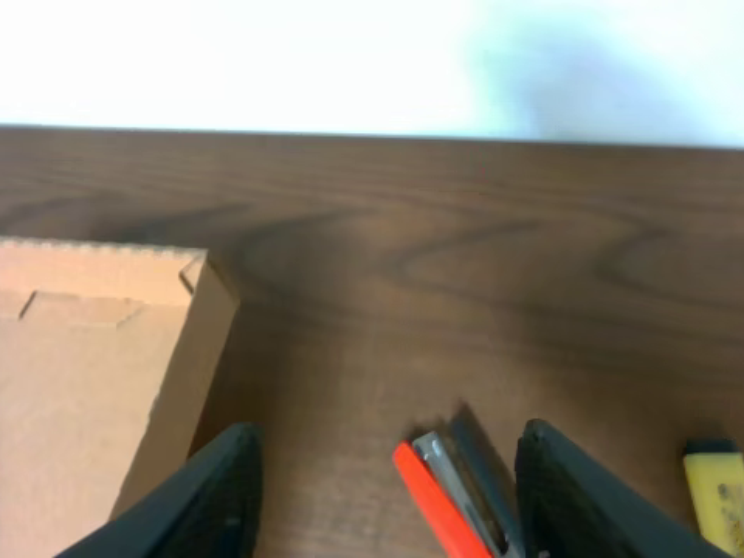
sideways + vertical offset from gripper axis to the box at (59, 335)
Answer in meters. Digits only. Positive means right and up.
-0.154, -0.052
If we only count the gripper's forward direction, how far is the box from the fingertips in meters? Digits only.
0.130
